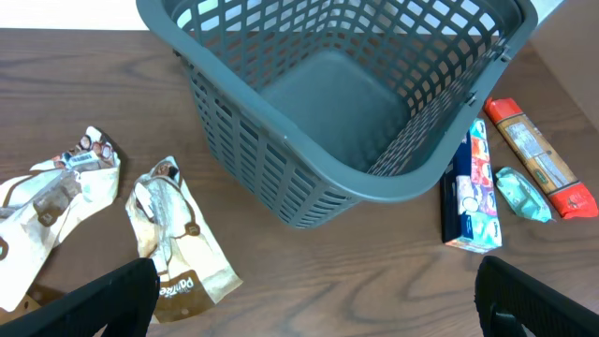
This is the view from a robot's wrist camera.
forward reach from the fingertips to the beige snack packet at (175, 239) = 25.7 centimeters
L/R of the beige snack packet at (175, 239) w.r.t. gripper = Left
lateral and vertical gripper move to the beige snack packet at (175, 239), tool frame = Left: 17.2 centimeters; down: 19.5 centimeters
